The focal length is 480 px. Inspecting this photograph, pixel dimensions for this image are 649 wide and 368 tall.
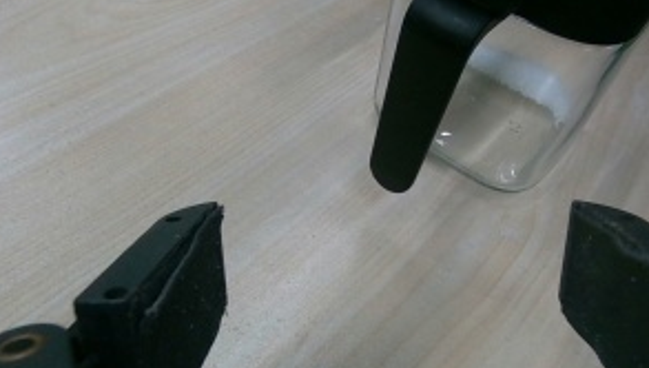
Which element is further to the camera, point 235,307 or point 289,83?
point 289,83

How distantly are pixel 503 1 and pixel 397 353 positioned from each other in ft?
0.323

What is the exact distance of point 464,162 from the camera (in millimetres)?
172

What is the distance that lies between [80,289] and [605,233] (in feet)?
0.456

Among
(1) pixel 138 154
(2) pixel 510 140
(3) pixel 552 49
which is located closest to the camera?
(3) pixel 552 49

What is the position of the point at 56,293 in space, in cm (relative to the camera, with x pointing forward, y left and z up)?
(14.4, 7.8, -3.2)

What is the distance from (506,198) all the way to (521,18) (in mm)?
75

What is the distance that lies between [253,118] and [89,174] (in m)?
0.061

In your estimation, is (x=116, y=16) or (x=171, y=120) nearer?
(x=171, y=120)

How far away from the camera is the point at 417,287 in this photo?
0.495 feet

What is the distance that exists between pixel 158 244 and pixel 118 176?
103 millimetres

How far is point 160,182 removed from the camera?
0.559 ft

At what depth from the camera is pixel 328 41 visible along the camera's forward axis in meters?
0.225

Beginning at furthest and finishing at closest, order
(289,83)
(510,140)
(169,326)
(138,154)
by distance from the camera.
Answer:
(289,83) > (138,154) > (510,140) > (169,326)

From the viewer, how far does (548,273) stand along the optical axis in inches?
6.15

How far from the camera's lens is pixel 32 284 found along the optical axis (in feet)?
0.477

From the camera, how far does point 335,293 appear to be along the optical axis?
5.84 inches

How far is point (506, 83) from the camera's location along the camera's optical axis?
0.142 metres

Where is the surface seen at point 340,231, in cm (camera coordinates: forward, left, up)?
(16.2, -0.5, -1.6)

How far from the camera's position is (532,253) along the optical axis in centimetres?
16.1

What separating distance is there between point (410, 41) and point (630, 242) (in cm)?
6.9

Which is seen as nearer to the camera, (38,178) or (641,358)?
(641,358)

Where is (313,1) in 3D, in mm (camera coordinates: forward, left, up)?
(245, 5, 92)
